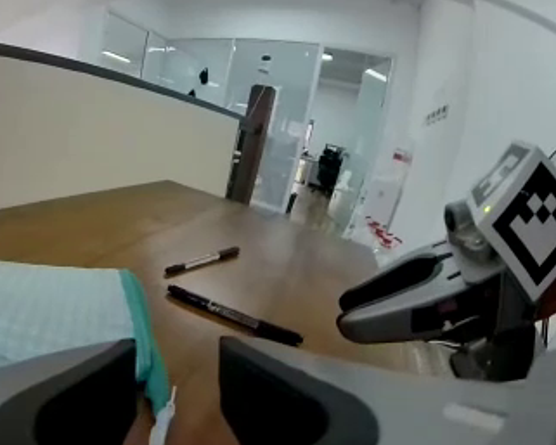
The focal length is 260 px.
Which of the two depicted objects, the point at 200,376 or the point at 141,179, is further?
the point at 141,179

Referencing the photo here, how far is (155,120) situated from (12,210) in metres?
0.436

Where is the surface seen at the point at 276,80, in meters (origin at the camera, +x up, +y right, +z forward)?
(1.993, 0.067, 3.492)

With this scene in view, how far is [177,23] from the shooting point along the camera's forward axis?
335.5 centimetres

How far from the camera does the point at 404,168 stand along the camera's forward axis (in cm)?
262.4

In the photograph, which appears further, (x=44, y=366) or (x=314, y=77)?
(x=314, y=77)

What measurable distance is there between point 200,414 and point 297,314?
17.5 centimetres

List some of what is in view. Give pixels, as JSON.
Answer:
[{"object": "pouch", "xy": [28, 312]}]

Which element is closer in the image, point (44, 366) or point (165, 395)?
point (44, 366)

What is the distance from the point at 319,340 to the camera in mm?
280

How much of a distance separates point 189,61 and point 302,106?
1.949 meters

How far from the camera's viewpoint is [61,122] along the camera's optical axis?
34.1 cm

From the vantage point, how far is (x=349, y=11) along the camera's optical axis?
302.6cm

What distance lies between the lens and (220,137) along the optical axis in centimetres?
103.6

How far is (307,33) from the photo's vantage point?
127.55 inches

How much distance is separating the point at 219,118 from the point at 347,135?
374.2 centimetres

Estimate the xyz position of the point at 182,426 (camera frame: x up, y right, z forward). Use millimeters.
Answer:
(-137, -52, 140)

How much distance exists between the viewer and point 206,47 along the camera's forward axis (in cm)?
351.4
